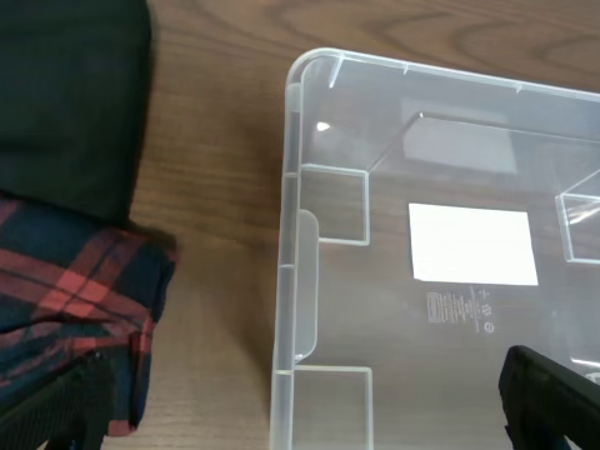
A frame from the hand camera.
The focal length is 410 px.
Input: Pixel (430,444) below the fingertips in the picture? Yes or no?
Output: yes
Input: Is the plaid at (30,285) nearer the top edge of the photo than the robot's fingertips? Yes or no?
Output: yes
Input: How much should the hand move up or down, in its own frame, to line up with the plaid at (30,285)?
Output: down 2.9 inches
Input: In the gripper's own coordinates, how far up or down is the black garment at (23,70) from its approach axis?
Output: up 1.7 inches
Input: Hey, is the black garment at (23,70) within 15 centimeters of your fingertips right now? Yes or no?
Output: no
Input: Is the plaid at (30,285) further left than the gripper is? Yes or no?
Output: yes
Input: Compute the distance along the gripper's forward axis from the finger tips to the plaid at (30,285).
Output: roughly 5.5 inches
